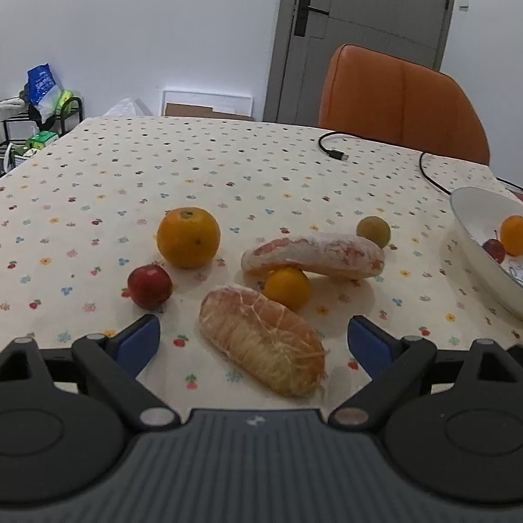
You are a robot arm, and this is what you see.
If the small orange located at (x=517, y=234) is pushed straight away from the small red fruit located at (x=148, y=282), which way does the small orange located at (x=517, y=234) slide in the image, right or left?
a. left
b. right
b
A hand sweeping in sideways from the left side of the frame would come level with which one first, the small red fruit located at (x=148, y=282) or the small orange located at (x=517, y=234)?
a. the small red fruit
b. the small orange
a
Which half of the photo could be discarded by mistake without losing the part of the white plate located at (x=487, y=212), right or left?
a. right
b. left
b
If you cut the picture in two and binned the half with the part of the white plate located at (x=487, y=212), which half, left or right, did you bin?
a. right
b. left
a
